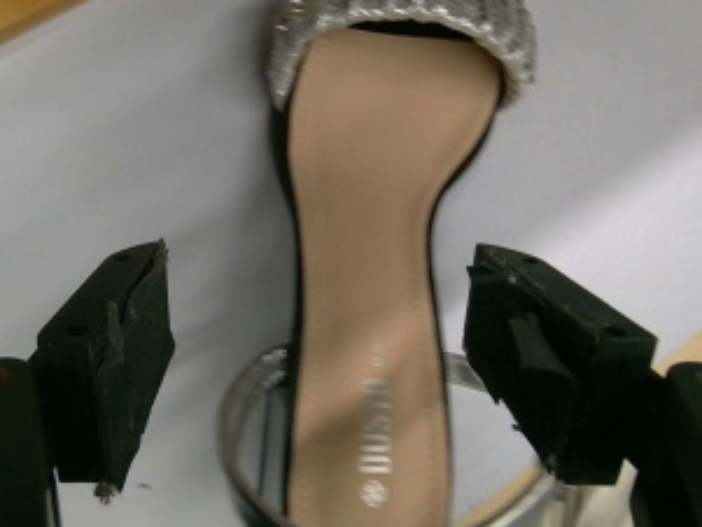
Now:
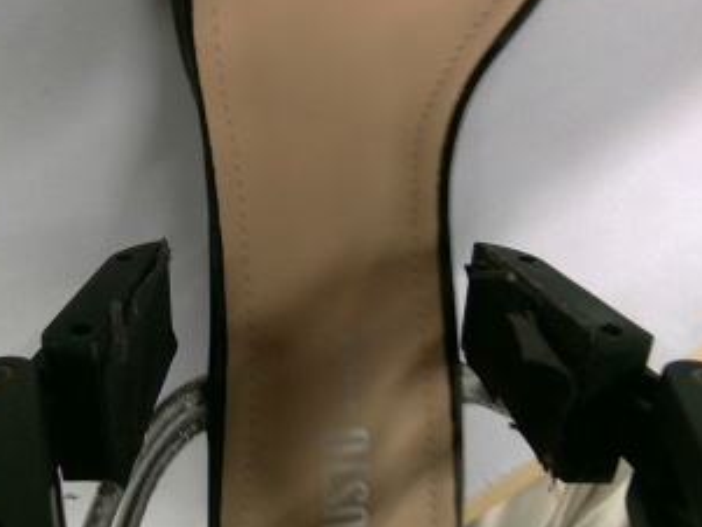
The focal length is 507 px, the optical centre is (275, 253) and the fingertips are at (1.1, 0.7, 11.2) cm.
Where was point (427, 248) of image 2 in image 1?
[420, 276]
